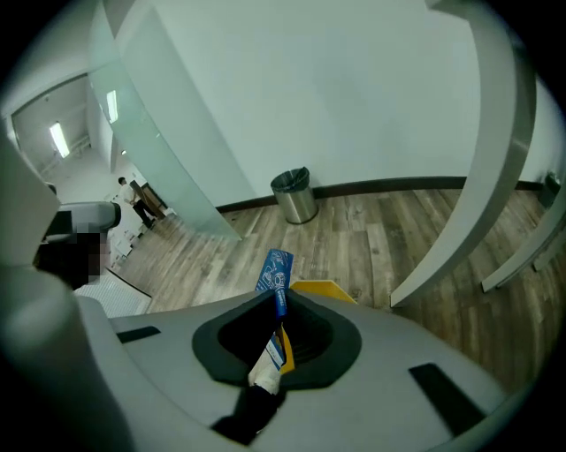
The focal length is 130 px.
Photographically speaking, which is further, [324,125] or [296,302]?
[324,125]

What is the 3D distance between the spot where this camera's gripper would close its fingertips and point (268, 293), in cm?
0.9

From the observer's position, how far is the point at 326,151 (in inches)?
29.25

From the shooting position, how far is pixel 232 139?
32.52 inches

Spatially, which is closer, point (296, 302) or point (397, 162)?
point (296, 302)

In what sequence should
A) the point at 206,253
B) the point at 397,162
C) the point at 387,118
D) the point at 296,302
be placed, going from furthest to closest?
the point at 206,253 > the point at 397,162 > the point at 387,118 > the point at 296,302

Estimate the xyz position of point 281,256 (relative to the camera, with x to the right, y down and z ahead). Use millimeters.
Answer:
(0, 30, 125)

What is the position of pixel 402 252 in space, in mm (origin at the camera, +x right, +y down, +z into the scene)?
(574, 134, 497)

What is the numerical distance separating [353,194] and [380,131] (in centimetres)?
45.1

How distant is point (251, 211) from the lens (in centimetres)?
122.9

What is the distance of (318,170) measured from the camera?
2.787 ft

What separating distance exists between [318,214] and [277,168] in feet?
1.446

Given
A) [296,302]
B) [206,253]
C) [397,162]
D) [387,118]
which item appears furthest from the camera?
[206,253]

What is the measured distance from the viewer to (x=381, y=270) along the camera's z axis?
0.496 m

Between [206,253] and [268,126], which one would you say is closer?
[268,126]

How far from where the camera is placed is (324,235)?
74.9cm

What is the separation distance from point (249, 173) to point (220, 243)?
2.056 feet

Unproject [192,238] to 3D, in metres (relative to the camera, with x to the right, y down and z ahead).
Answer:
(-0.997, 0.158, 1.330)

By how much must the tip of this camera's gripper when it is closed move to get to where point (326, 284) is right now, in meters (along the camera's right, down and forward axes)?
(0.118, 0.095, 0.196)

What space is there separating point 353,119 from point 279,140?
0.458m

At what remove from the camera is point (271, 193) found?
1.100 m

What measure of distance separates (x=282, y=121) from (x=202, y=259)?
3.833ft

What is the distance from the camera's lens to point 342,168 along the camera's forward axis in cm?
78.7

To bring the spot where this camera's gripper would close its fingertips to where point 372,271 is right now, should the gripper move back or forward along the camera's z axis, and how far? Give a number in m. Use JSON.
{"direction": "forward", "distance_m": 0.404}

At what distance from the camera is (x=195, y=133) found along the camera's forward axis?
83.5 cm

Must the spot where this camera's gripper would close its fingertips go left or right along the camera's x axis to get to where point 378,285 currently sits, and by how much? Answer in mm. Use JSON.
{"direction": "right", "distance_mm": 416}

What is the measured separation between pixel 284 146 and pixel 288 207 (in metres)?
0.401
